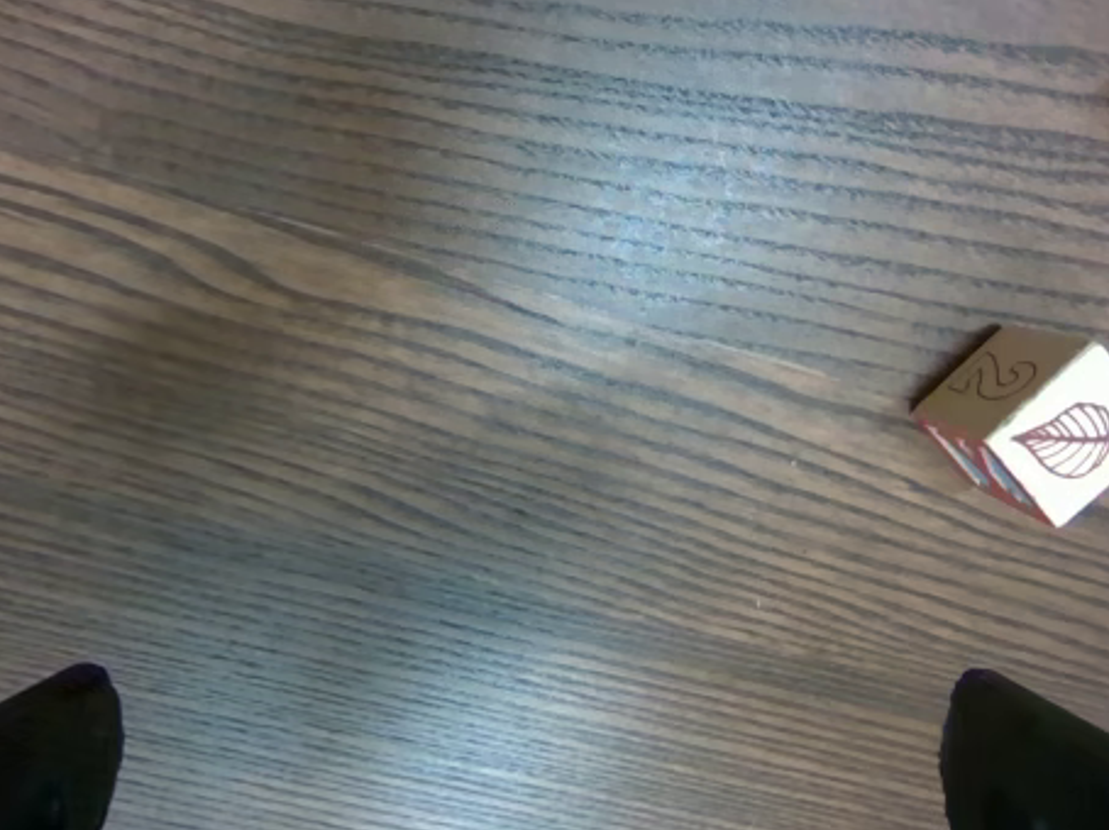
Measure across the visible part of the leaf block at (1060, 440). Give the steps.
True size ≈ 4.0 cm
Opposite edges: (978, 349), (1106, 490)
Size in pixels = sqrt((1106 - 978)^2 + (490 - 349)^2) = 190 px
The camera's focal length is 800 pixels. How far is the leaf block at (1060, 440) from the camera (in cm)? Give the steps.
Depth = focal length * true size / size in pixels = 800 * 4.0 / 190 = 16.8 cm
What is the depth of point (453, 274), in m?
0.178
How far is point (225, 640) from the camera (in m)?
0.195
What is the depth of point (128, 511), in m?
0.186
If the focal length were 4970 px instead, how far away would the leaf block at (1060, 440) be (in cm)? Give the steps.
Depth = focal length * true size / size in pixels = 4970 * 4.0 / 190 = 104.6 cm
